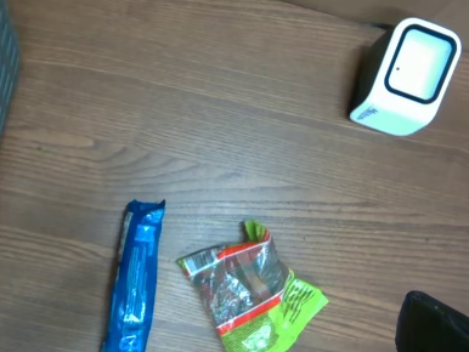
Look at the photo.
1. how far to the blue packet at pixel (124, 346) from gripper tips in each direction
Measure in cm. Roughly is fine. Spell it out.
six centimetres to the left, twenty-seven centimetres down and twenty-two centimetres forward
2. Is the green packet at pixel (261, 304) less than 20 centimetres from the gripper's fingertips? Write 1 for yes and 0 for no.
0
